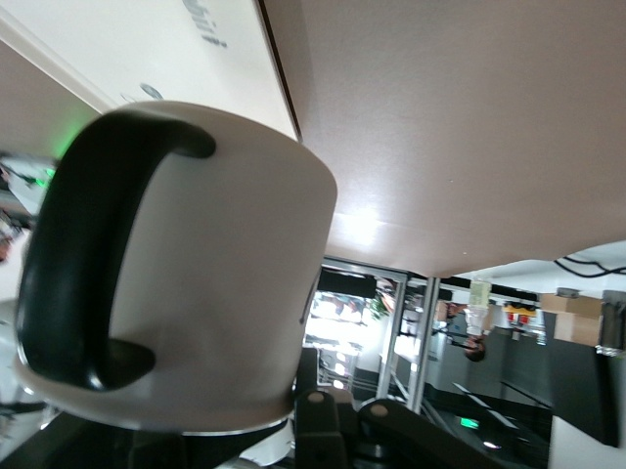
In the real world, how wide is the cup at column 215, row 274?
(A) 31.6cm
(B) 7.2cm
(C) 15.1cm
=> B
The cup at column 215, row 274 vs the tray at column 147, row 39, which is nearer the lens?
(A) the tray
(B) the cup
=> B
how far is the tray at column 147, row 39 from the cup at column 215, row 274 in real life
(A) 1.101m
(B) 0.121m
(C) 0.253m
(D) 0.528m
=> C
